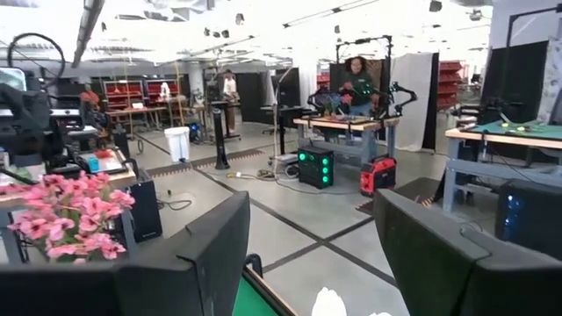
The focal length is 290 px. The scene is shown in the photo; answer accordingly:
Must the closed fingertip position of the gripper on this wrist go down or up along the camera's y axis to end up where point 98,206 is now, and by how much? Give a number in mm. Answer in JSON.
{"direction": "down", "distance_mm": 71}

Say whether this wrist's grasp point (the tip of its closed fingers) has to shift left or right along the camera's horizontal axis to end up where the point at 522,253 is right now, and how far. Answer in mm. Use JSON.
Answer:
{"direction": "right", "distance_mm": 42}

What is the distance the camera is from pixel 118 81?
5.292m

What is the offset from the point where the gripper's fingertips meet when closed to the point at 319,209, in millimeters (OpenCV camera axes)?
(413, 557, 2966)

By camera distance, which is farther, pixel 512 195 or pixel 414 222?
pixel 512 195

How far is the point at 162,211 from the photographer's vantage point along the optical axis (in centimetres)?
318.5

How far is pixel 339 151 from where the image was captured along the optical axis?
139.63 inches

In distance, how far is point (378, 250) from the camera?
228.7cm

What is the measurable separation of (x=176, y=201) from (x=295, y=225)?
1572mm

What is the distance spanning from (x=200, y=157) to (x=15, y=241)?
3.707 m

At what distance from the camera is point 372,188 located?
126.57 inches

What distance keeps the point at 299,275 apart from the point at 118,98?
198.62 inches

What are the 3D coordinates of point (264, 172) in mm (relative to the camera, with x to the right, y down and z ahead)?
(-224, 247, 4246)

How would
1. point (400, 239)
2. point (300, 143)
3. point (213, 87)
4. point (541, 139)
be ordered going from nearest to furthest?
point (400, 239) < point (541, 139) < point (300, 143) < point (213, 87)

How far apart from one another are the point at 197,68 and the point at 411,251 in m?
5.860

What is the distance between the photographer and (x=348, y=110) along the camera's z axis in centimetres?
364.3

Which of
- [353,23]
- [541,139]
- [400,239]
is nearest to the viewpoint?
[400,239]

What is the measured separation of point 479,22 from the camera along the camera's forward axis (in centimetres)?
442.6

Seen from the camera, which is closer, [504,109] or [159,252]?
[159,252]

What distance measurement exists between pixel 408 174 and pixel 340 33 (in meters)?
2.659

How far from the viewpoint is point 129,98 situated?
536.4 centimetres

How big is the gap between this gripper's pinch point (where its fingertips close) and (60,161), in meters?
0.607

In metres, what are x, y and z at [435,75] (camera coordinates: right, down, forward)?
(2.476, -1.288, 4.524)

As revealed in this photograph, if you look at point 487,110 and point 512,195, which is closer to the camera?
point 512,195

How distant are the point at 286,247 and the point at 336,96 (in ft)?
6.711

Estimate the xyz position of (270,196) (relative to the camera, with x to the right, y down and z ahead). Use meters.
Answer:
(-0.120, 0.494, 3.502)

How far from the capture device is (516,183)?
2.211 metres
